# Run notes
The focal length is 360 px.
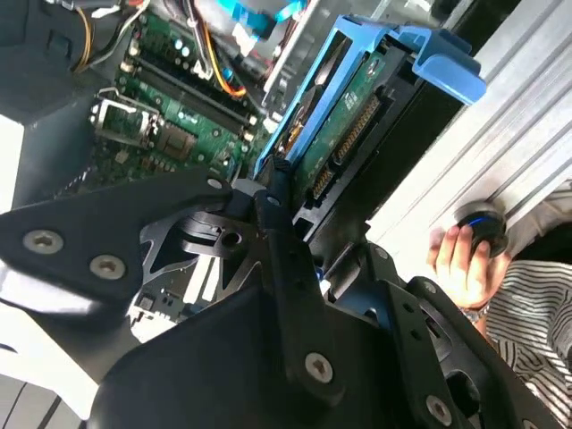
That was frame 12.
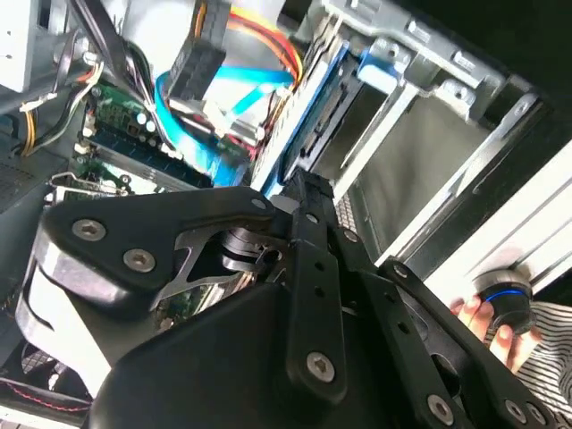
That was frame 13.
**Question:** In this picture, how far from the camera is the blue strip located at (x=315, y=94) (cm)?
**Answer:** About 17.2 cm

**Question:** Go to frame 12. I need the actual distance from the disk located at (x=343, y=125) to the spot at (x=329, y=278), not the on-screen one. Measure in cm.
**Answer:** About 5.5 cm

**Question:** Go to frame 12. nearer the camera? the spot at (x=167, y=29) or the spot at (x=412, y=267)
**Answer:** The spot at (x=167, y=29)

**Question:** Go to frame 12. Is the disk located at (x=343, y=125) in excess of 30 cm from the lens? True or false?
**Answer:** False

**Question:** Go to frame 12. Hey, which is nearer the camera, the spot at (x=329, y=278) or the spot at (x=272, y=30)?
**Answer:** The spot at (x=329, y=278)

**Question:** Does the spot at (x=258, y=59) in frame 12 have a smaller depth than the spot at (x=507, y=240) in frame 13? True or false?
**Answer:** True

